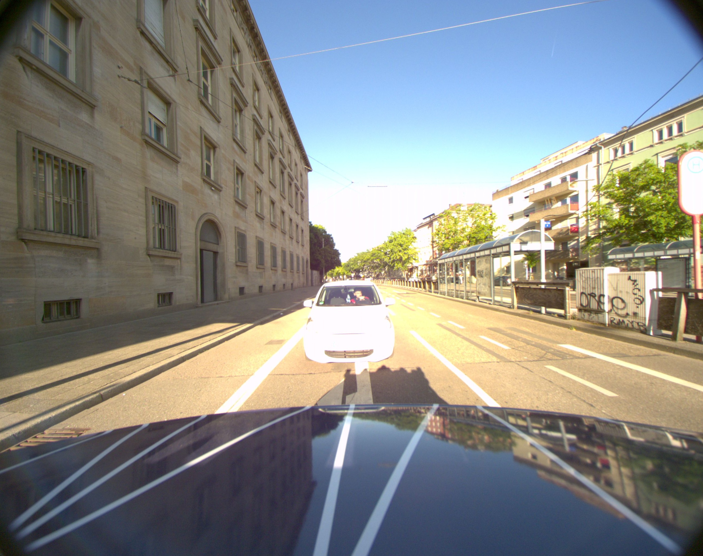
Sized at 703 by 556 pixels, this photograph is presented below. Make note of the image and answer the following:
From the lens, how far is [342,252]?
6157cm

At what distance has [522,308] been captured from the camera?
10.4 m

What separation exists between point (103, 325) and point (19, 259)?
2525mm

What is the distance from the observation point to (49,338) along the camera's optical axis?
5.99 metres

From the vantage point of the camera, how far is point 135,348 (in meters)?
5.81

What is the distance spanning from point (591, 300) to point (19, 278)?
13.7 m

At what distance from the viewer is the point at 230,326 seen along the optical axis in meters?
8.55

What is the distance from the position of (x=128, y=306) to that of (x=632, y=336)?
13.9 meters

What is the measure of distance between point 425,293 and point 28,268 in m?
20.2

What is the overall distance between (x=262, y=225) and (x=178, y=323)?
12.9 metres

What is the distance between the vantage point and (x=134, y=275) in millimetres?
8378

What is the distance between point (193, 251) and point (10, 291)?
6.36 meters

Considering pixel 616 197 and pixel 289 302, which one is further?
pixel 616 197

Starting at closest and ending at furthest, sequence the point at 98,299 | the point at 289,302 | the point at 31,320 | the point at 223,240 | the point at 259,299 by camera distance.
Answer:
the point at 31,320
the point at 98,299
the point at 223,240
the point at 289,302
the point at 259,299

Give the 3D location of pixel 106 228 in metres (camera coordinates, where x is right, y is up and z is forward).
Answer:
(-7.43, 1.58, 7.45)

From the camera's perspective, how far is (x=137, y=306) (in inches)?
333

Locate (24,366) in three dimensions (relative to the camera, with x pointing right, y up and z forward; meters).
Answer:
(-6.02, -1.56, 4.53)

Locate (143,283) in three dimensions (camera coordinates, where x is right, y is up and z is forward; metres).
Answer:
(-7.40, -0.09, 8.72)

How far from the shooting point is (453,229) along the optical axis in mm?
42792

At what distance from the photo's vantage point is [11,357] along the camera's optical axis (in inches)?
195

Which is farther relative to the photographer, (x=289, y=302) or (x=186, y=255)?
(x=289, y=302)

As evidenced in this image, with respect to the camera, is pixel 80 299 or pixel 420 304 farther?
pixel 420 304

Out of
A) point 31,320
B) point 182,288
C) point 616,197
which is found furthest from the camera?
point 616,197
